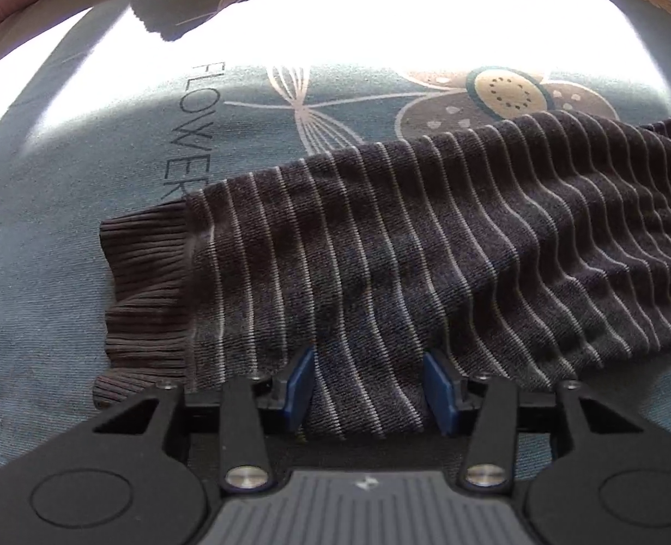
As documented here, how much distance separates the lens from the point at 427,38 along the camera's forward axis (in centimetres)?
27.0

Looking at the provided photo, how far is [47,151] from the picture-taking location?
243 mm

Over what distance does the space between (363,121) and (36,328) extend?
229mm

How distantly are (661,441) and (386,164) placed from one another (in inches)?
6.66

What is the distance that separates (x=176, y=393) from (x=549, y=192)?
0.193 metres

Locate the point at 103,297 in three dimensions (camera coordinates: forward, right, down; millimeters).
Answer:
(190, -123, 14)

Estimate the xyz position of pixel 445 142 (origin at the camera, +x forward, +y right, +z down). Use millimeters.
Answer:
(196, 56, -67)

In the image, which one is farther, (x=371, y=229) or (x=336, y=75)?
(x=336, y=75)

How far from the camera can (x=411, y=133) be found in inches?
8.91

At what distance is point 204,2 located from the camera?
0.317 meters

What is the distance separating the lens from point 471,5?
29.6cm

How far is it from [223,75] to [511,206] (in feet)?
0.689

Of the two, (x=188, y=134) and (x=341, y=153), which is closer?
(x=341, y=153)

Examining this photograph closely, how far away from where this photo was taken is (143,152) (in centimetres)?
22.9

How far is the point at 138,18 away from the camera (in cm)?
31.9

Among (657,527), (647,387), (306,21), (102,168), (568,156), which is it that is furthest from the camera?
(306,21)

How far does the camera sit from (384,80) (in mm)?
247

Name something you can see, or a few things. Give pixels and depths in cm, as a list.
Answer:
- dark grey sweater (425,232): 18.6 cm
- bed sheet (71,220): 21.3 cm
